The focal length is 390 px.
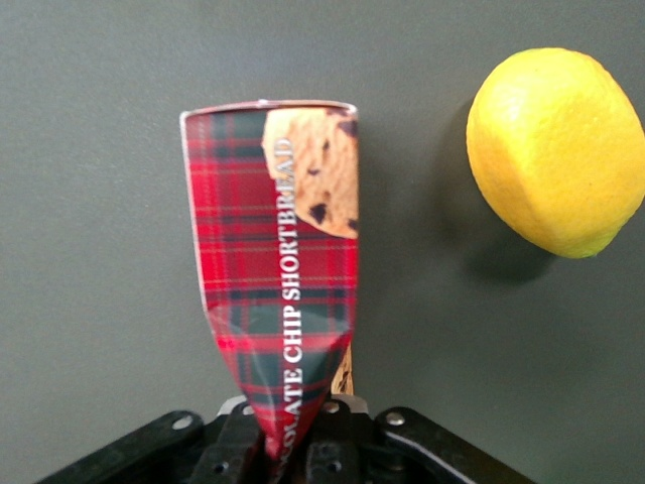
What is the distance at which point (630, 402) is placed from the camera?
197 mm

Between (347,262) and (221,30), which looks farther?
(221,30)

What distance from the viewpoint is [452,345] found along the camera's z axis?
0.190m

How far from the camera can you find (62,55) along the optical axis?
163 mm

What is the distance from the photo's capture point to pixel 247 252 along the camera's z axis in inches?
3.54

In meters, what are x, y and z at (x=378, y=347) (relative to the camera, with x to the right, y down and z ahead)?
(0.026, 0.049, 0.190)

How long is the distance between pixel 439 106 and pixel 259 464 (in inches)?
5.91

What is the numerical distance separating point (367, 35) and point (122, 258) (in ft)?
0.481

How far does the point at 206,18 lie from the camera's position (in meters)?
0.161

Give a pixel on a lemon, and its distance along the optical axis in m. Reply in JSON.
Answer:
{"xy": [559, 152], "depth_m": 0.128}

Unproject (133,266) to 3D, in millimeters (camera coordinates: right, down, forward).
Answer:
(-89, 9, 181)

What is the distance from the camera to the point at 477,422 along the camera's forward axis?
199 millimetres

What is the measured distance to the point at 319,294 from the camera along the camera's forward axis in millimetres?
91

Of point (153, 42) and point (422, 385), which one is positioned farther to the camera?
point (422, 385)

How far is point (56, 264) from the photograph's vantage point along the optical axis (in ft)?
0.593

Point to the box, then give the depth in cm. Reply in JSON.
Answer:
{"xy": [276, 272], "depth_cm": 9.0}

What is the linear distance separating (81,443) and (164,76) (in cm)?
18.5

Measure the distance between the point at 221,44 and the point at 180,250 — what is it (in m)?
0.091

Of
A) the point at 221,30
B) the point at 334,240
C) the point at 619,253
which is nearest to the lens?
the point at 334,240
